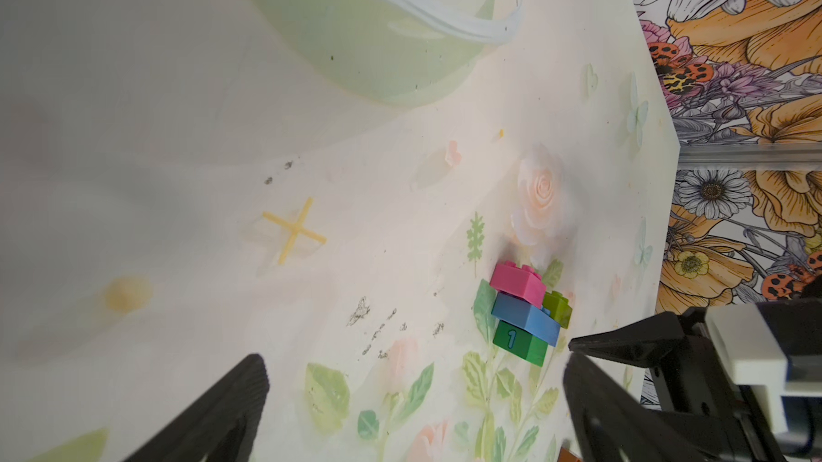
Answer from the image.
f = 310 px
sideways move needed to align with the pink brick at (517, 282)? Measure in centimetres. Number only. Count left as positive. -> -7.8
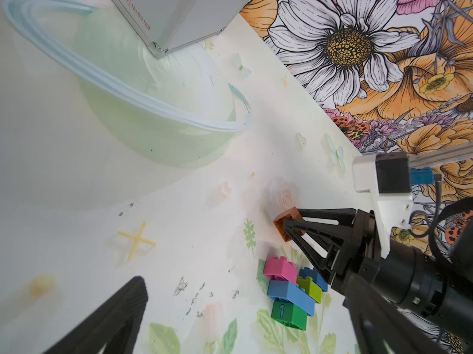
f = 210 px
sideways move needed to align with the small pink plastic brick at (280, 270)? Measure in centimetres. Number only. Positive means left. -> -4.1
